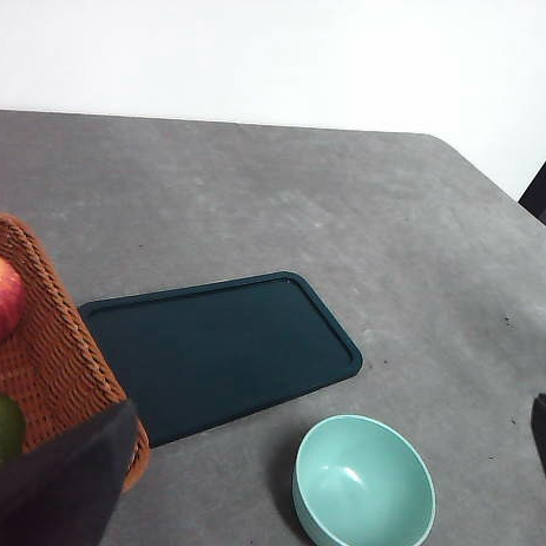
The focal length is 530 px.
Starting from the current fingertip position, how should the arm move in the gripper frame to reach the bowl located at (363, 488)? I need it in centimeters. Just the number. Use signs: + is right and up and forward.
2.3, -26.4, 27.4
